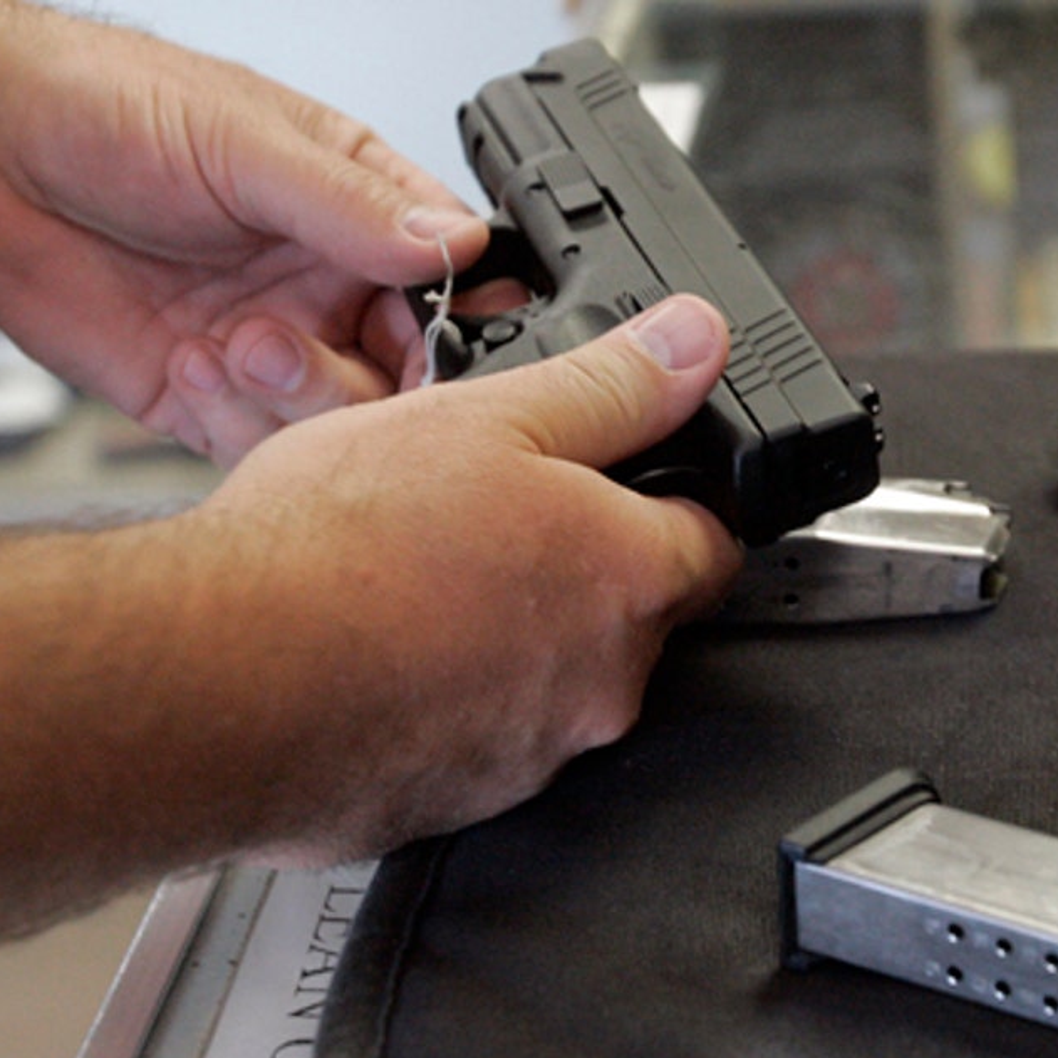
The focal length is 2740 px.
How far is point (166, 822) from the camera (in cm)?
63.7
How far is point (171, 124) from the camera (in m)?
0.847
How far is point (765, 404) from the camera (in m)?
0.740
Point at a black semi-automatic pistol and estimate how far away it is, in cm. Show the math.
Pixel: (624, 262)
Opposite edges: (483, 89), (829, 508)
Apparent size = √((829 - 483)² + (508 - 89)²) = 543 px
Actual size ≈ 16.1 cm
Depth = focal length × actual size / apparent size = 2740 × 16.1 / 543 = 81.2 cm
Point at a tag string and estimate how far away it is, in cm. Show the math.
Pixel: (435, 319)
Opposite edges: (421, 388), (443, 233)
Apparent size = √((443 - 421)² + (388 - 233)²) = 157 px
Actual size ≈ 4.6 cm
Depth = focal length × actual size / apparent size = 2740 × 4.6 / 157 = 80.3 cm
